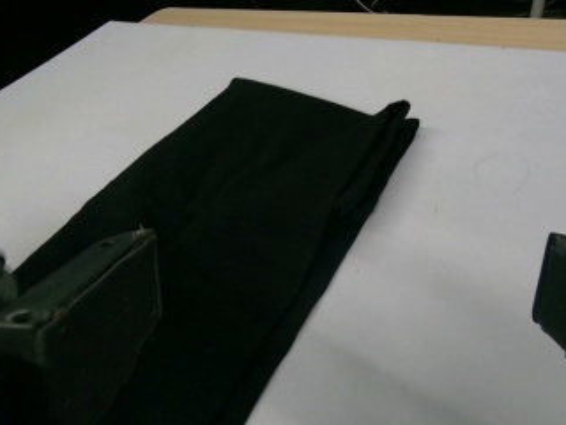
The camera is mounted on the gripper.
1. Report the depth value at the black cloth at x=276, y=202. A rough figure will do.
256 millimeters
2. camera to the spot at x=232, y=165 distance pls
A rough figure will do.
296 millimeters
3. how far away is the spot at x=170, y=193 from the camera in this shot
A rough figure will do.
292 millimeters
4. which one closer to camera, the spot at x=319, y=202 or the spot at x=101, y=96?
the spot at x=319, y=202
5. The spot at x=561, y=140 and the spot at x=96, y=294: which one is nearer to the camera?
the spot at x=96, y=294
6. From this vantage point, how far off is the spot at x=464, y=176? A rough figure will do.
230 millimeters
